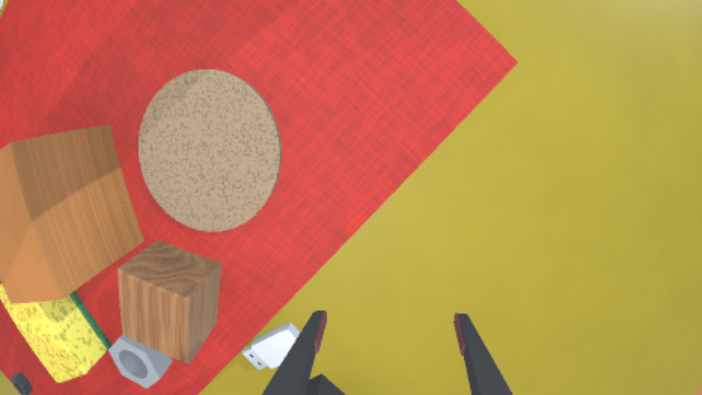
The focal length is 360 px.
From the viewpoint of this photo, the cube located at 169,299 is 5.7 inches away.
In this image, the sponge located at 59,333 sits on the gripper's left.
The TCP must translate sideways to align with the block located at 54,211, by 6.1 inches left.
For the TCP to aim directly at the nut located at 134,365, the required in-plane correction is 7.2 inches left and 4.1 inches down.
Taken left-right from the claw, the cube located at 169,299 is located 4.1 inches left.
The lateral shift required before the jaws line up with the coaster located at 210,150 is 3.6 inches left.
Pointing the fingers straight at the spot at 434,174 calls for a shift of 0.8 inches right and 1.1 inches up.
